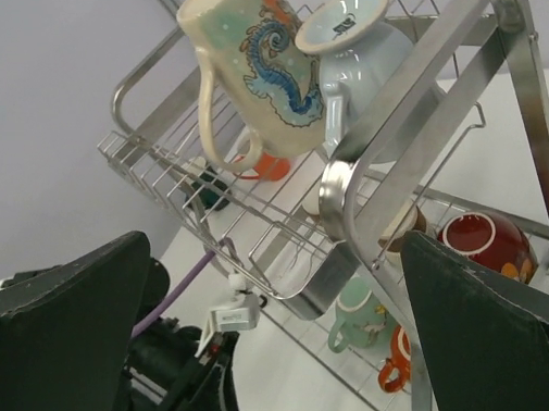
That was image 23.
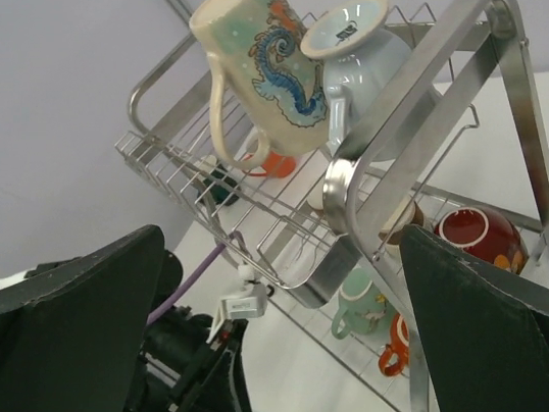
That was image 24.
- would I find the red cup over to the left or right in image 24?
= right
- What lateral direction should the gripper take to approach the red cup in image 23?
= right
